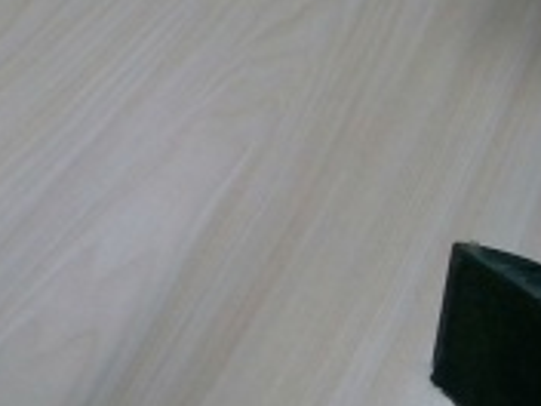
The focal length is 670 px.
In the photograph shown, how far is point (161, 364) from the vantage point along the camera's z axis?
0.248 metres

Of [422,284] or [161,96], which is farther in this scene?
[161,96]

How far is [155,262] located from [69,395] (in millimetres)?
64

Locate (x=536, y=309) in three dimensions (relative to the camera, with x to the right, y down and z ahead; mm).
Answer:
(31, 13, 86)

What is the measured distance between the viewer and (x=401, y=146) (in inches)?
12.99

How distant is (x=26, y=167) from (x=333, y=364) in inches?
6.02

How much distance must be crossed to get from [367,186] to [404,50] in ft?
0.301

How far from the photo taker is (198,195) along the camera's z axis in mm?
292

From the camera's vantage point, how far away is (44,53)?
31.8 centimetres

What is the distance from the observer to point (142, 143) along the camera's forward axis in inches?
11.83

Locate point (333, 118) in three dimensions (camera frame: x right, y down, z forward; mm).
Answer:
(28, -40, 331)

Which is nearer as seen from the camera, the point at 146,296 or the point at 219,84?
the point at 146,296

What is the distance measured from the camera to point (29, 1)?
1.100ft

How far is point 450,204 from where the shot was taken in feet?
1.040

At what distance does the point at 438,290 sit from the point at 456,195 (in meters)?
0.051

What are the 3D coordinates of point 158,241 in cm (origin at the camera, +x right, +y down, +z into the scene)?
(-4.7, 1.6, 27.5)

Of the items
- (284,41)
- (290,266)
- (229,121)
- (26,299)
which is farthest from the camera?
(284,41)

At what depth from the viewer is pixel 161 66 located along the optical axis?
0.328 meters

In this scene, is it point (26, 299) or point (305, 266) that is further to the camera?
point (305, 266)

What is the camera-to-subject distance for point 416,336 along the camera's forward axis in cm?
27.8

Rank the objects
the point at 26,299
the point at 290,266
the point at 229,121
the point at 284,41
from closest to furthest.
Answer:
the point at 26,299 → the point at 290,266 → the point at 229,121 → the point at 284,41

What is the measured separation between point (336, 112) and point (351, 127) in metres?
0.011

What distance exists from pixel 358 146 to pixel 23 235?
0.520 ft
